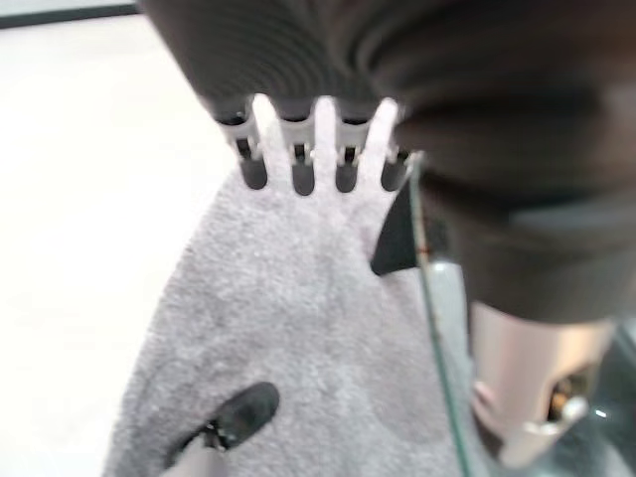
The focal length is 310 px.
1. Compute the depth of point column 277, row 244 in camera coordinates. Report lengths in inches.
Roughly 27.3 in.
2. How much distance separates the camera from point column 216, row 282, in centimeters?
Roughly 62.2 cm.
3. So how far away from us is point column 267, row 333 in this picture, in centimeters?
Roughly 60.5 cm.
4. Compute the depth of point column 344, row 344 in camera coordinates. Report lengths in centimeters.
Roughly 63.3 cm.
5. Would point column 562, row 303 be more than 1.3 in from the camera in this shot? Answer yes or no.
Yes.
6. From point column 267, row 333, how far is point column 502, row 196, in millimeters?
Roughly 597 mm.
